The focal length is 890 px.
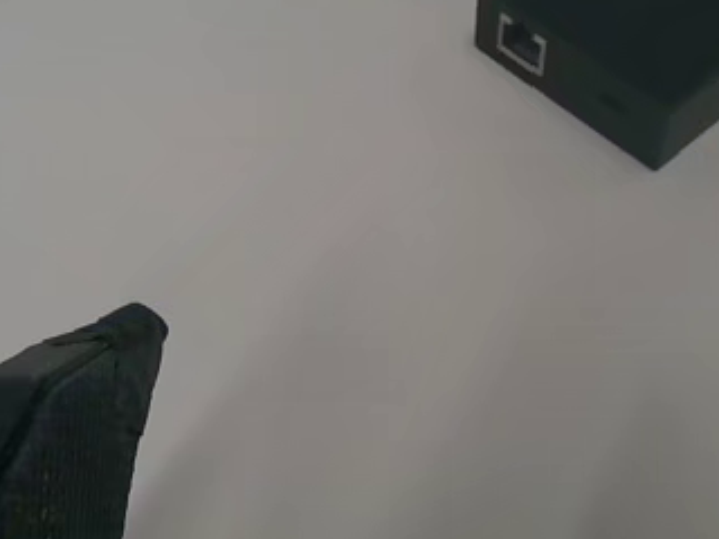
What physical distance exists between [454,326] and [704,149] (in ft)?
0.245

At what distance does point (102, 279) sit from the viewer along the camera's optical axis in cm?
17.7

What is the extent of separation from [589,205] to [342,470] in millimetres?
81

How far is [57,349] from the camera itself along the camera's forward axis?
86mm

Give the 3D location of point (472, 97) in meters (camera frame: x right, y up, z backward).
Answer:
(0.027, 0.041, -0.211)

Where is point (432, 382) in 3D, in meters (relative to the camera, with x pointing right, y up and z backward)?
(0.013, -0.020, -0.158)

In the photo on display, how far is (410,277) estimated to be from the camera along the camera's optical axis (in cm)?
17.6

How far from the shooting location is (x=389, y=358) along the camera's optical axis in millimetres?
162

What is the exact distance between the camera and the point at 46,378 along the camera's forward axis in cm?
7.6

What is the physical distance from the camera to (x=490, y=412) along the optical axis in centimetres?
15.3

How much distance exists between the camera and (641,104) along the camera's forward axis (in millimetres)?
183

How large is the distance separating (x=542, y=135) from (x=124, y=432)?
0.136m

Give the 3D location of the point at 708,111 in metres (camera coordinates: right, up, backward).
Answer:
(0.076, 0.035, -0.190)

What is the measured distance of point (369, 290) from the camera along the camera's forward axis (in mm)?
173

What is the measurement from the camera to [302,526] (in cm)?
13.8
